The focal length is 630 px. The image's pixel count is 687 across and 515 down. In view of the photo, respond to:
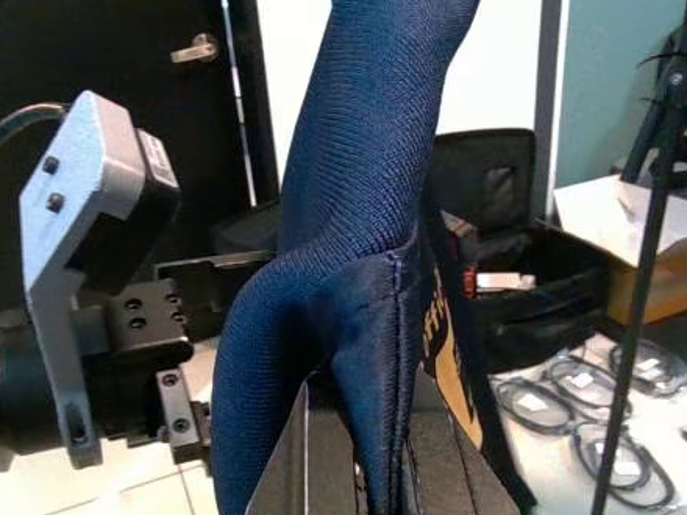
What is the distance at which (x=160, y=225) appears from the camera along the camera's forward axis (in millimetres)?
172

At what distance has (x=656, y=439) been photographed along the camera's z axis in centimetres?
127.4

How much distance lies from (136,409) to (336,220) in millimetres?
166

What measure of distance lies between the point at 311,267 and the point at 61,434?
6.72 inches

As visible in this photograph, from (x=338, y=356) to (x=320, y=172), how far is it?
1.52 inches

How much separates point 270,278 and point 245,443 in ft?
0.094

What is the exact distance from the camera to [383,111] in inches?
4.36

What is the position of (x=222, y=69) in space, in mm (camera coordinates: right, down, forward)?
(-273, -421, 1428)

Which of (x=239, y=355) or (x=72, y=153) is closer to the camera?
(x=239, y=355)

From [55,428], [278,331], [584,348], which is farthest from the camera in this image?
[584,348]

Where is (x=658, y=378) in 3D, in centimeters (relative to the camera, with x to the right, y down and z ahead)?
(69.6, 26.9, 143.2)

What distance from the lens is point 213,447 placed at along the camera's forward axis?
0.364 feet

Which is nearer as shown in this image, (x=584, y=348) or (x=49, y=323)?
(x=49, y=323)

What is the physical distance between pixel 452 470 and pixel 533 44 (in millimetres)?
1724

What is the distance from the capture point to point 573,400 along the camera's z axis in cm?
139.1

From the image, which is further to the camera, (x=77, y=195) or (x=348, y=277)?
(x=77, y=195)

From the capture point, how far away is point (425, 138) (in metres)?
0.111

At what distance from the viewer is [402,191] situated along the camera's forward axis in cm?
10.3

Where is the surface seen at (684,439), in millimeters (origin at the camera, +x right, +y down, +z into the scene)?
(671, 360, 1270)

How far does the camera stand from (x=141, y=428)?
0.776ft

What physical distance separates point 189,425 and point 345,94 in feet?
0.511

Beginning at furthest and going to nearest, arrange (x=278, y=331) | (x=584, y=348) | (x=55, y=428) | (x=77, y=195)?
(x=584, y=348) → (x=55, y=428) → (x=77, y=195) → (x=278, y=331)

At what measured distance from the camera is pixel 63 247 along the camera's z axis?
6.55 inches
